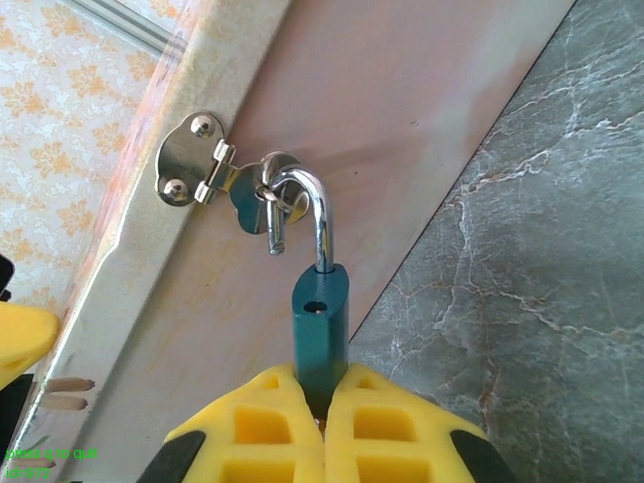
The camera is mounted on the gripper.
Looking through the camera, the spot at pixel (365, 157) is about 11.5cm away.
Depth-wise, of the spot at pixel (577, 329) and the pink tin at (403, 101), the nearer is the spot at pixel (577, 329).
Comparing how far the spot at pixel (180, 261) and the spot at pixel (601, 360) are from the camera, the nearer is the spot at pixel (601, 360).
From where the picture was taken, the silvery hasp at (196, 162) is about 9.3cm away.
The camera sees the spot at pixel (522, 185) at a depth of 10.6cm.
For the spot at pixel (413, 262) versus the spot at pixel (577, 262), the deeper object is the spot at pixel (413, 262).
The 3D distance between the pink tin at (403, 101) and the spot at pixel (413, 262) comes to 5.1cm.
